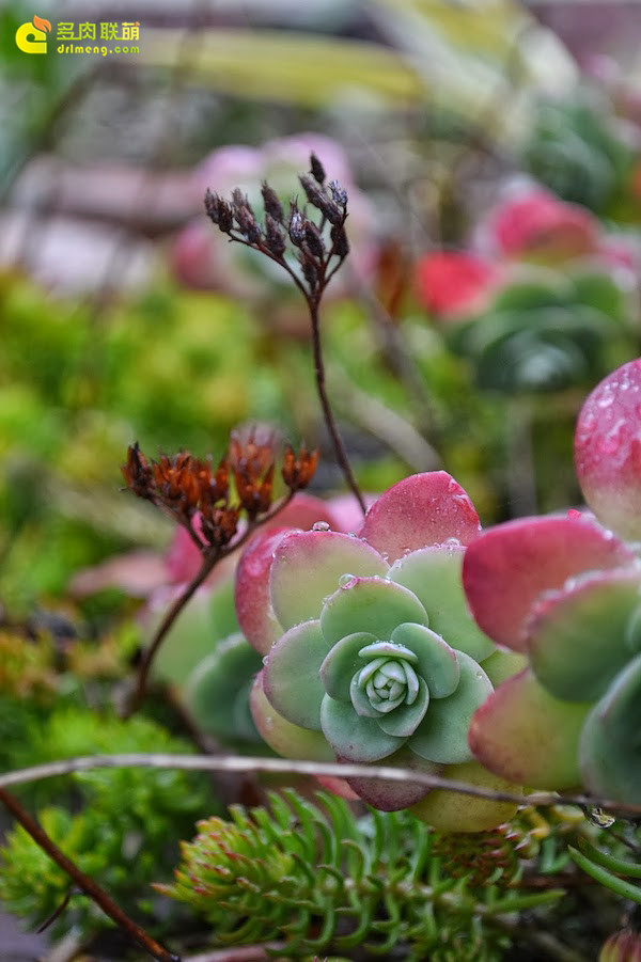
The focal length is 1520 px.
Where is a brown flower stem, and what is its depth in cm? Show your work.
Position in the image: (189, 594)
Endpoints: (125, 715), (290, 491)
Size in pixels = √((290 - 125)² + (715 - 491)²) = 278 px
Actual size ≈ 5.6 cm
Distance from the camera = focal length · actual size / size in pixels = 1520 · 5.6 / 278 = 30.6 cm
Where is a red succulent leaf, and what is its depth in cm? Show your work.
Position in the image: (258, 590)
Endpoints: (255, 649), (260, 531)
Size in pixels = √((260 - 255)² + (649 - 531)²) = 118 px
Actual size ≈ 2.2 cm
Distance from the camera = focal length · actual size / size in pixels = 1520 · 2.2 / 118 = 28.3 cm
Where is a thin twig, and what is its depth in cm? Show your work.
Position in the image: (328, 407)
Endpoints: (307, 300), (362, 511)
Size in pixels = √((362 - 307)² + (511 - 300)²) = 218 px
Actual size ≈ 4.3 cm
Distance from the camera = focal length · actual size / size in pixels = 1520 · 4.3 / 218 = 30.0 cm
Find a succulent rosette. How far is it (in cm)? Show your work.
Position in the image: (374, 644)
Endpoints: (374, 503), (396, 807)
Size in pixels = √((396 - 374)² + (807 - 503)²) = 305 px
Actual size ≈ 5.2 cm
Distance from the camera = focal length · actual size / size in pixels = 1520 · 5.2 / 305 = 25.9 cm
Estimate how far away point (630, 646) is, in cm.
23.1
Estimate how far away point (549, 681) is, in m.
0.23
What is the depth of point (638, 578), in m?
0.23
